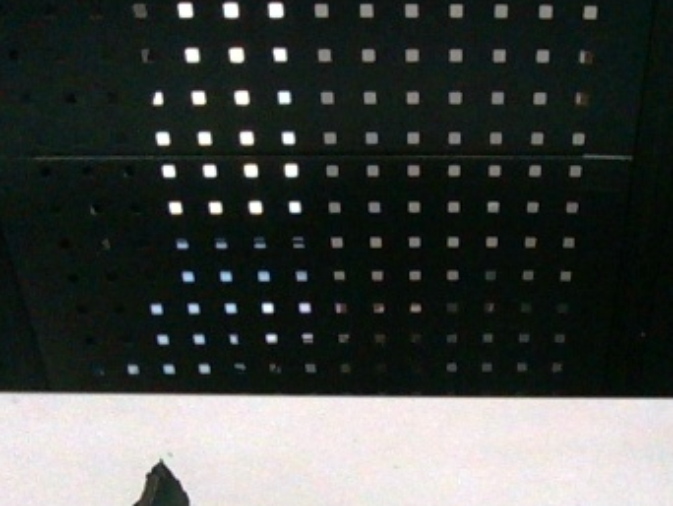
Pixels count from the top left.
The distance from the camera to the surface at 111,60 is 718 mm.
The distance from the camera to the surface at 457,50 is 681 mm.
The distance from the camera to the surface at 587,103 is 689 mm.
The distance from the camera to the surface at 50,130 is 751 mm.
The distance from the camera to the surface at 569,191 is 725 mm.
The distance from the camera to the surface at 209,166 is 750 mm.
